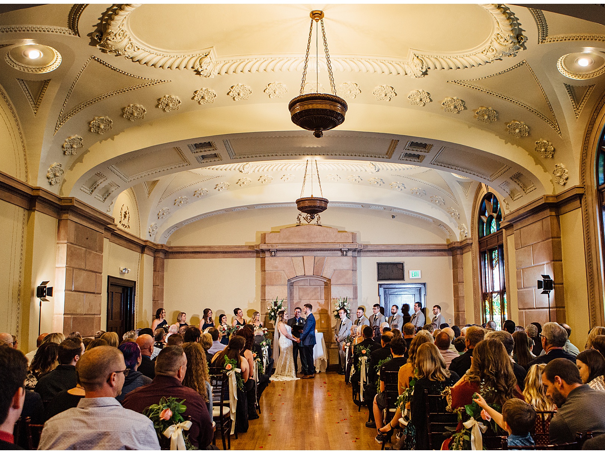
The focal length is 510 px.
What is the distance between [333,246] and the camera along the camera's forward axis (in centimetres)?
1453

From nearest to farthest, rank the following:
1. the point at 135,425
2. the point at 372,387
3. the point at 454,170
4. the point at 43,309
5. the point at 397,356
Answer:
the point at 135,425, the point at 397,356, the point at 372,387, the point at 43,309, the point at 454,170

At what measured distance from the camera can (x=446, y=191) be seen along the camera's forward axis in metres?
12.8

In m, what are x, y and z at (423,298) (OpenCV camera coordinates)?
(3.45, 2.02, 14.67)

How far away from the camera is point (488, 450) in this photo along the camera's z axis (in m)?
2.64

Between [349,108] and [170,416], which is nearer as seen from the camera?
[170,416]

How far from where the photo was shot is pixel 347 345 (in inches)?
387

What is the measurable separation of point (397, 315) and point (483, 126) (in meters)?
6.25

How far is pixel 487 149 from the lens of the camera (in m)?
8.26

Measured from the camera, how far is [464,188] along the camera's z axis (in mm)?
12419

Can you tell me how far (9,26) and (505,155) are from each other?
7.06 metres

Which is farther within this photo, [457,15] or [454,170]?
[454,170]

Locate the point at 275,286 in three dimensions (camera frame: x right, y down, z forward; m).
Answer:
(-0.77, 1.66, 14.44)

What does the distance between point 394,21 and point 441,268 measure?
9996 mm

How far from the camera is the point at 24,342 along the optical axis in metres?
7.12

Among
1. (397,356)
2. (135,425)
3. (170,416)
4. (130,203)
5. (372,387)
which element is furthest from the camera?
(130,203)

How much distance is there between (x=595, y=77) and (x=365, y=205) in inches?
310

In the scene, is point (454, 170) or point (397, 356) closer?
point (397, 356)

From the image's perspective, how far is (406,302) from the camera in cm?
1464

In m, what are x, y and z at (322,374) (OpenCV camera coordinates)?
(0.46, 3.39, 11.82)

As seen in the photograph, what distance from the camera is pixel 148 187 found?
12.2 meters

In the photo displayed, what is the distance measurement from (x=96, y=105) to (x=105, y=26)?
1.92 metres
